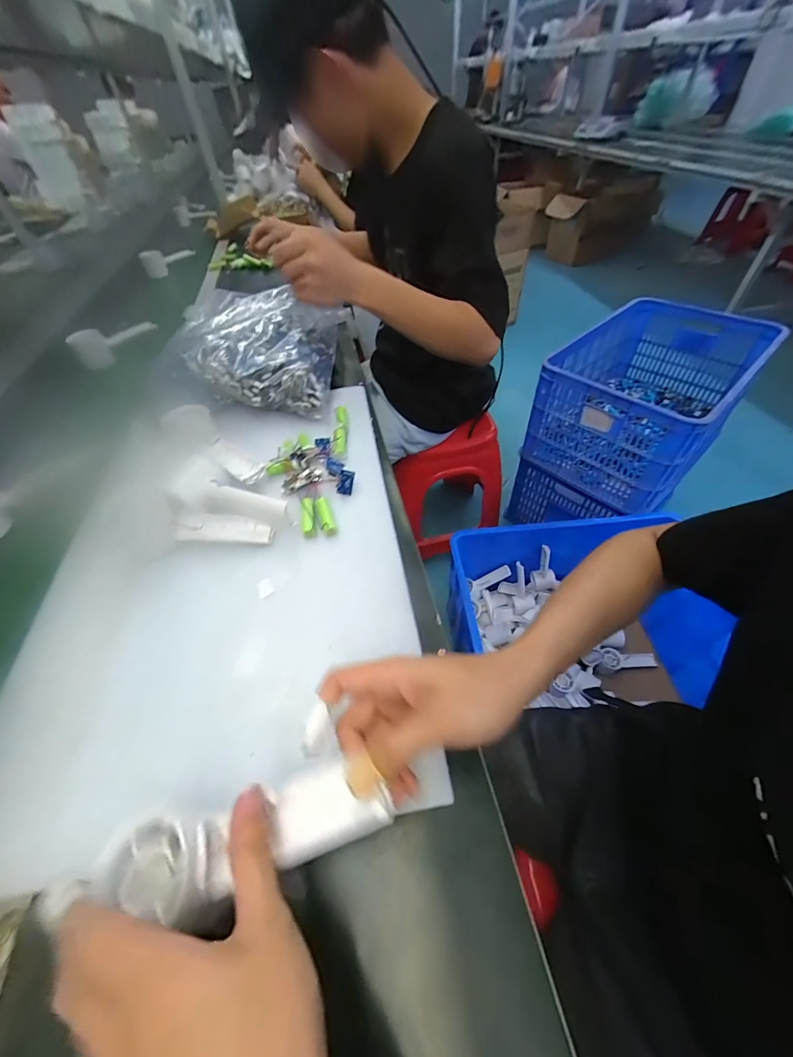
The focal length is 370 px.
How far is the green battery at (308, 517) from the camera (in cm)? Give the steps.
Edge pixels: (306, 496), (310, 538)
Physical size: about 4.7 cm
Apparent size = sqrt((310 - 306)^2 + (538 - 496)^2) = 42 px
Distance = focal length * physical size / apparent size = 370 * 4.7 / 42 = 41.4 cm
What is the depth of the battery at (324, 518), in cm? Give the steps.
Edge pixels: (320, 496), (330, 536)
Physical size: about 4.6 cm
Apparent size = sqrt((330 - 320)^2 + (536 - 496)^2) = 41 px
Distance = focal length * physical size / apparent size = 370 * 4.6 / 41 = 41.5 cm
